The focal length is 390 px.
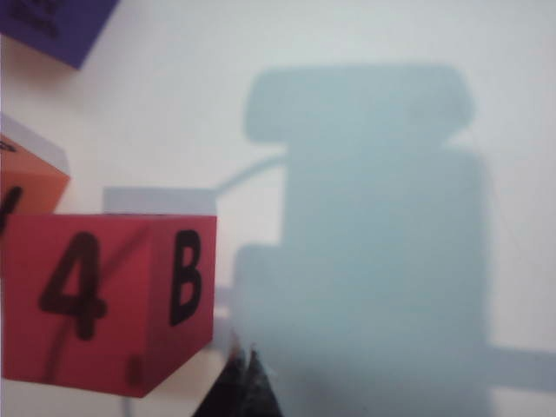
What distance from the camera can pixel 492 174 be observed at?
0.141m

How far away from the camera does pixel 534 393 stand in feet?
0.447

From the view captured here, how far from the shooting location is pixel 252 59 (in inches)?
6.37

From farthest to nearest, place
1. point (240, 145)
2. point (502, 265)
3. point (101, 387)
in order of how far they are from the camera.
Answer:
point (240, 145)
point (502, 265)
point (101, 387)

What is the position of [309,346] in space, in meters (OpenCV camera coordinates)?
(0.010, 0.054, 0.153)

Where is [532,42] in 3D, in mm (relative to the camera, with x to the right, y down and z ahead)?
(89, -58, 140)

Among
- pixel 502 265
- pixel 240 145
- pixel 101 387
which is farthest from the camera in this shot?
pixel 240 145

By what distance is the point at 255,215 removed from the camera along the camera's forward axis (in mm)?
159

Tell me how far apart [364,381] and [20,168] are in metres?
0.155

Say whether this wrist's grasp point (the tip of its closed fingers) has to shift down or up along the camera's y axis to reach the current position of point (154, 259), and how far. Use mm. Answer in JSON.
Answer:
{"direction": "up", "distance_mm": 22}

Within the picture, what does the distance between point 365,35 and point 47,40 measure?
4.91 inches

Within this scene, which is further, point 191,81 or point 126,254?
point 191,81

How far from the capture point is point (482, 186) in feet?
0.465

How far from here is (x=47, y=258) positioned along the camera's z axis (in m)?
0.120

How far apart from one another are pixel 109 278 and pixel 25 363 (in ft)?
0.128

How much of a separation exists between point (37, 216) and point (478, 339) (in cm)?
15.2

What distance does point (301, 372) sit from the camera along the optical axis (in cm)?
15.4

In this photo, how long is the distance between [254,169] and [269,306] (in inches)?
2.17

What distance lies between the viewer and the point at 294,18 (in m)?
0.159

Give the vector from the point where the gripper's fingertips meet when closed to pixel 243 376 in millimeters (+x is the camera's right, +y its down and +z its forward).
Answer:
(0, 1, -8)

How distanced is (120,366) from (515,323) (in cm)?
13.0

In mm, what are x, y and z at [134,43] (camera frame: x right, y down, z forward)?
(-65, -72, 173)

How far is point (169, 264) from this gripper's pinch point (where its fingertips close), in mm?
44

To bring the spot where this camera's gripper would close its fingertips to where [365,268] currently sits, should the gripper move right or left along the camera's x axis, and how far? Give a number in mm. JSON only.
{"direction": "right", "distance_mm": 40}

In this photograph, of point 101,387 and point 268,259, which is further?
point 268,259

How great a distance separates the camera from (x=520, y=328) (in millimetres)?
138

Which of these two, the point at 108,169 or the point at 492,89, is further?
the point at 108,169
